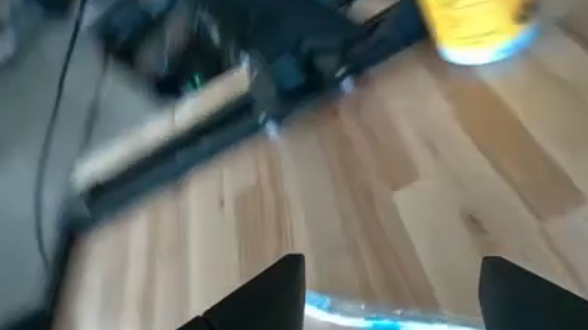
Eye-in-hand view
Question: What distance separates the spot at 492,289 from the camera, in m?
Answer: I'd say 0.091 metres.

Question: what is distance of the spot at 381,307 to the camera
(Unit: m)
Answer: Roughly 0.365 metres from the viewpoint.

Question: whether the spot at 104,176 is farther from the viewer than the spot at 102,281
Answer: Yes.

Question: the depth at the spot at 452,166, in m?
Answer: That's 0.417 metres.

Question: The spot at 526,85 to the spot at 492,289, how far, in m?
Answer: Estimated: 0.395 metres.

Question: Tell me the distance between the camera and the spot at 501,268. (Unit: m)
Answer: Roughly 0.090 metres.

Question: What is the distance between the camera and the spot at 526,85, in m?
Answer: It's about 0.430 metres away.

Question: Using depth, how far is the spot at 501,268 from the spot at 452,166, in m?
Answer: It's about 0.342 metres.

